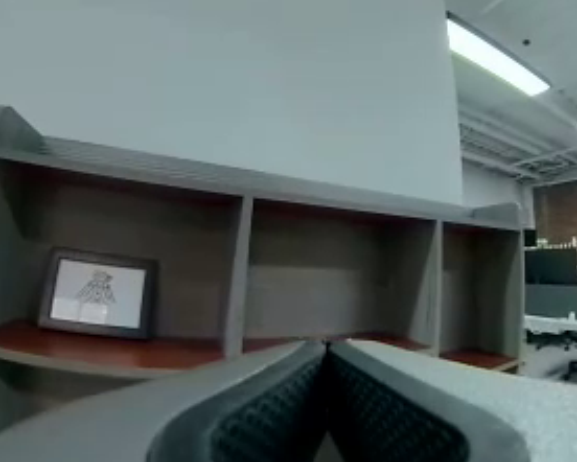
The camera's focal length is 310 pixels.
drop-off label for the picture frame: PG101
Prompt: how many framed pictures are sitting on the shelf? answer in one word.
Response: one

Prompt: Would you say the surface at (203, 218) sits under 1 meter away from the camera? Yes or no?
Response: yes

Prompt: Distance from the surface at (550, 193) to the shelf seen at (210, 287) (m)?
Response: 6.172 meters

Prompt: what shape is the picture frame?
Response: the picture frame is rectangular.

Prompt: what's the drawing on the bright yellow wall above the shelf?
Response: the wall above the shelf is a plain pale white or grey, not bright yellow, and there's no drawing on it.

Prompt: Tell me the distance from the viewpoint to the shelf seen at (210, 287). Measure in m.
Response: 0.476 meters

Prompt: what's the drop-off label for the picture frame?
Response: the drop-off label for the picture frame is PG101.

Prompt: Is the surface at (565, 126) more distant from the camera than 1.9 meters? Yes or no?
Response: yes

